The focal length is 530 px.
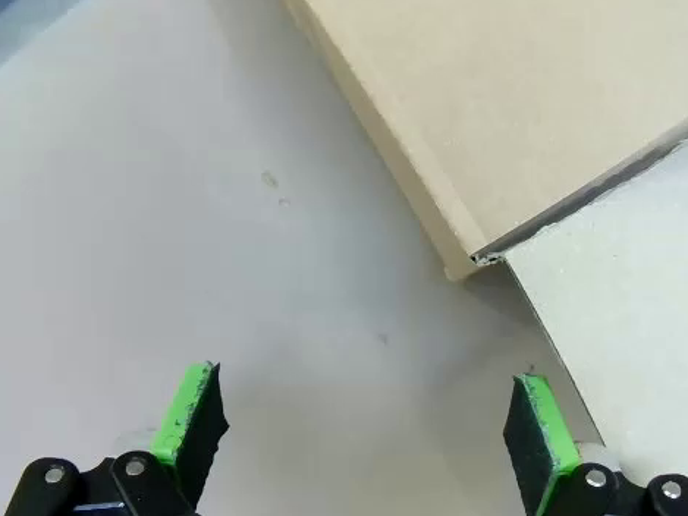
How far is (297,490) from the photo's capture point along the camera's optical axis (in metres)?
0.236

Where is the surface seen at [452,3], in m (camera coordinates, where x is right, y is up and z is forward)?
(0.030, 0.070, 0.134)

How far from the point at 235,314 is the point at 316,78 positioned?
0.400 ft

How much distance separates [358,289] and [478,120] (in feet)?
0.404

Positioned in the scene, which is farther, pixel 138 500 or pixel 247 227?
pixel 247 227

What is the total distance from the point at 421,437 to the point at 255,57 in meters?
0.203

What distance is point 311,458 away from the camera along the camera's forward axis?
0.237 m

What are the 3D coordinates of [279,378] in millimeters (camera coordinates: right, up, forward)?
(-30, -56, 243)

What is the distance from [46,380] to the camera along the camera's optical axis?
0.261m

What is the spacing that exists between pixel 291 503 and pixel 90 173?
0.665 feet

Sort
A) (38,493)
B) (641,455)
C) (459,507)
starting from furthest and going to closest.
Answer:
(459,507)
(641,455)
(38,493)

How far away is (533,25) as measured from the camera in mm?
128

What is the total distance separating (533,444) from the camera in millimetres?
120

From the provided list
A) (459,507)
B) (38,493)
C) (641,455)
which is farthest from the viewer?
(459,507)

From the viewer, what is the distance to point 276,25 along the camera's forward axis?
259 mm

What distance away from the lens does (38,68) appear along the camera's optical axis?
28.1 centimetres

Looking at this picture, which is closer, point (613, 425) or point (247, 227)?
point (613, 425)

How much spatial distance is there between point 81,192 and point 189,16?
0.115 metres

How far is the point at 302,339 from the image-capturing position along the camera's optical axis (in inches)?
9.55

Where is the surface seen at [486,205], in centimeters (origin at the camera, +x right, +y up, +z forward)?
(3.6, 1.3, 13.2)

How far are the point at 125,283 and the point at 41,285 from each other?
5.8 cm

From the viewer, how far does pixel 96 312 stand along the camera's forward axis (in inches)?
10.22
